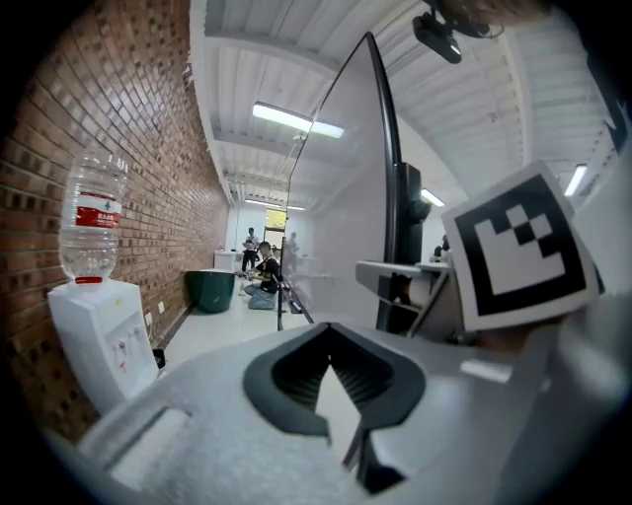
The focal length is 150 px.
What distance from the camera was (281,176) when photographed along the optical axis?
305.3 cm

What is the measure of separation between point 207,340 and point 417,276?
63.61 inches

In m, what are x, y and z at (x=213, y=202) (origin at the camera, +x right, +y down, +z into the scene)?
(-1.915, -0.885, 2.290)

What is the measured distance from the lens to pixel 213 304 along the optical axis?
153.4 centimetres

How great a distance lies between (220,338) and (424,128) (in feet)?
10.648

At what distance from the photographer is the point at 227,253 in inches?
113.20

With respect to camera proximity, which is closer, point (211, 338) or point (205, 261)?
point (211, 338)

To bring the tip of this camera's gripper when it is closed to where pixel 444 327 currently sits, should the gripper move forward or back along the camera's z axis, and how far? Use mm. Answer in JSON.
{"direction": "back", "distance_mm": 49}

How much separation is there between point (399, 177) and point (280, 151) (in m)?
2.541

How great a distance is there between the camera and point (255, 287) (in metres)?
2.019

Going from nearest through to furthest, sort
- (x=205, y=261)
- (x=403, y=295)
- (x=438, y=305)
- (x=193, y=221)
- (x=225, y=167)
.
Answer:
(x=438, y=305) < (x=403, y=295) < (x=193, y=221) < (x=205, y=261) < (x=225, y=167)

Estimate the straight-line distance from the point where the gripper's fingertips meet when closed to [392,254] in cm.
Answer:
8.2

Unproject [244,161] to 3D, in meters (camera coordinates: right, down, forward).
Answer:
(-1.469, -1.763, 2.461)

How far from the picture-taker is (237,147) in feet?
6.617

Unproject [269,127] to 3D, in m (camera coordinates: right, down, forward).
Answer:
(-0.703, -1.718, 1.652)

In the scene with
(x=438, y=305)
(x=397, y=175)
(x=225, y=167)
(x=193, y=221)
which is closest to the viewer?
(x=438, y=305)

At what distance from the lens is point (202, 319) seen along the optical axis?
1346 millimetres

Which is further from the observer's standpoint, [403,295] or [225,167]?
[225,167]

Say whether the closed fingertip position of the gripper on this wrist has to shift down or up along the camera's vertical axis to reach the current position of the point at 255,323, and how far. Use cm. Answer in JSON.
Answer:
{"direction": "down", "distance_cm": 77.2}

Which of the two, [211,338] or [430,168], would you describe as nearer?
[211,338]

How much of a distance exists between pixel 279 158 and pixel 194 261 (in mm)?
2207

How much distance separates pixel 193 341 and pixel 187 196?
1440 millimetres

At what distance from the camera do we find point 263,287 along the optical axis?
201.9 centimetres

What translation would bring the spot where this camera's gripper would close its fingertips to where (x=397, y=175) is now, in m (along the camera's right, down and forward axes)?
(0.070, -0.131, 0.021)

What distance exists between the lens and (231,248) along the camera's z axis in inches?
144.67

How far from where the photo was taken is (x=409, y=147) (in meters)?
1.745

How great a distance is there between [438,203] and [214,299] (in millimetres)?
4355
